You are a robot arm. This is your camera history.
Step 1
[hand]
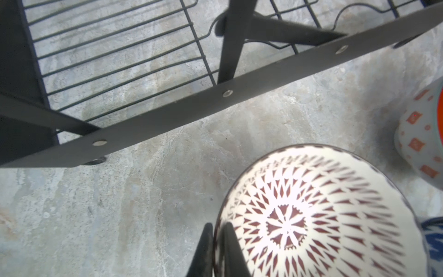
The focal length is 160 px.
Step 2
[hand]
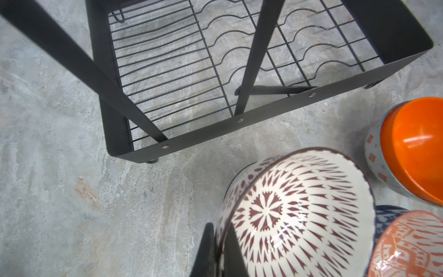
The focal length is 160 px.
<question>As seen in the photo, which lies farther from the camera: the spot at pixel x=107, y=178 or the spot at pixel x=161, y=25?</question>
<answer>the spot at pixel x=161, y=25</answer>
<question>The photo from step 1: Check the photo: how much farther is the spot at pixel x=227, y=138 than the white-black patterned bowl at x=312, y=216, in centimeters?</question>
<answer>roughly 3.8 centimeters</answer>
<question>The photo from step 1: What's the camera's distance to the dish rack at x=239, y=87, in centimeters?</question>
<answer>roughly 11.5 centimeters</answer>
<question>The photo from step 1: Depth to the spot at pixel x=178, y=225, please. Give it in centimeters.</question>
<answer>roughly 15.4 centimeters</answer>
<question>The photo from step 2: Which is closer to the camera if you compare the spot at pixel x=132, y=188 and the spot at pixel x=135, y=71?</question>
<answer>the spot at pixel x=132, y=188</answer>
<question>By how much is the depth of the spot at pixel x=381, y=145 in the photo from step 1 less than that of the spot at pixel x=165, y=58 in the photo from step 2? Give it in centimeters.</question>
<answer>9.6 centimeters</answer>
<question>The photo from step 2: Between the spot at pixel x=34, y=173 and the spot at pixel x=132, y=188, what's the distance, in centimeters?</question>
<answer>roughly 15.9 centimeters</answer>
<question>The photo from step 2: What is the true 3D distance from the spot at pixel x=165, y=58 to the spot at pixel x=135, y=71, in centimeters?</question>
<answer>roughly 5.6 centimeters</answer>
